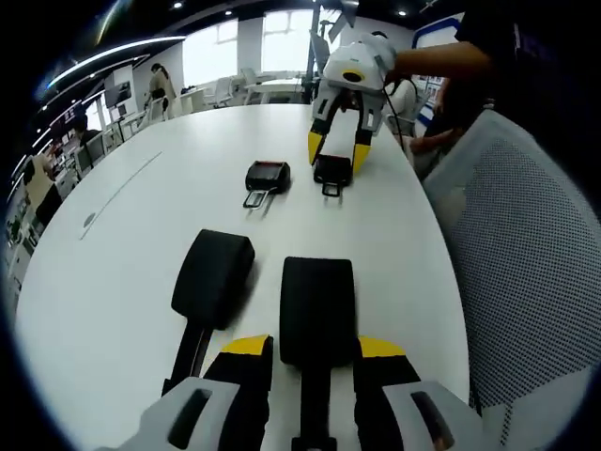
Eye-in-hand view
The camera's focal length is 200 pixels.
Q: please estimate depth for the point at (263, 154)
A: 12.1 in
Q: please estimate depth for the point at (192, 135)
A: 15.9 in
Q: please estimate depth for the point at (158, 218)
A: 7.9 in
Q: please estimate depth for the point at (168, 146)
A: 14.6 in
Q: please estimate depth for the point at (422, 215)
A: 8.9 in
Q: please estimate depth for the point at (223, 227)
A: 7.7 in
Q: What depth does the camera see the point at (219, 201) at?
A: 8.8 in
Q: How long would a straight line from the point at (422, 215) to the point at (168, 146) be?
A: 22.3 in
